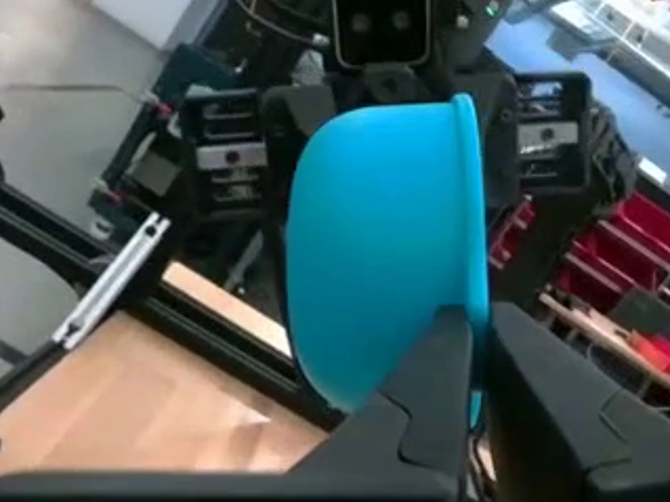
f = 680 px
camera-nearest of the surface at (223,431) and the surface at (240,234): the surface at (223,431)
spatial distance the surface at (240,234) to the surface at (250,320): 2.085 m
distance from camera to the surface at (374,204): 0.111 m
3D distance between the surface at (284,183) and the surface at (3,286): 2.158 m
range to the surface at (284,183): 0.289 m
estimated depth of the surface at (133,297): 0.710 m
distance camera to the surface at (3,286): 2.201 m
